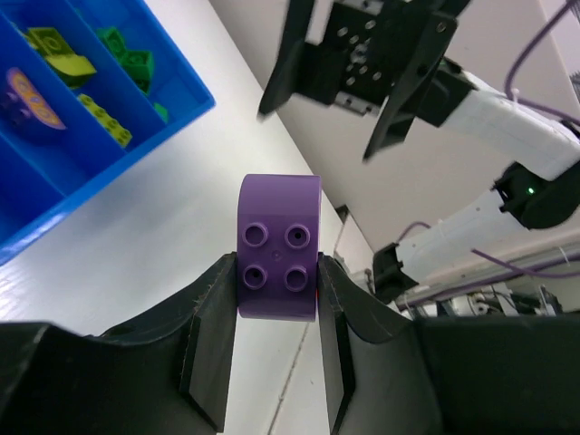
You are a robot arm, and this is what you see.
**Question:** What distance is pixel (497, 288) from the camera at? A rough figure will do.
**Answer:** 93 centimetres, roughly.

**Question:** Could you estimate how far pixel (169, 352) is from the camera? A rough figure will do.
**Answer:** The camera is 6 centimetres from pixel (169, 352).

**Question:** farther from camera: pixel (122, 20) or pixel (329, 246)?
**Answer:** The farther one is pixel (329, 246).

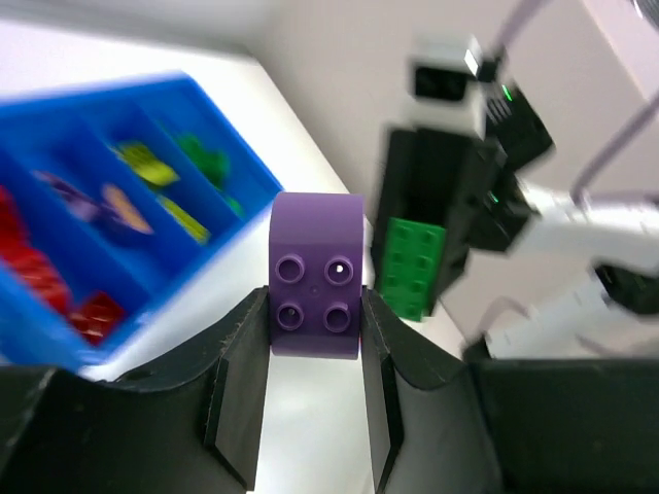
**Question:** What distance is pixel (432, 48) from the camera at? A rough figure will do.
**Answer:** 28 centimetres, roughly.

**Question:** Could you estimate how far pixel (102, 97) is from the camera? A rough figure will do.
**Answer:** The camera is 38 centimetres from pixel (102, 97).

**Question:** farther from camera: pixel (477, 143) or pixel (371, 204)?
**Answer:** The farther one is pixel (371, 204).

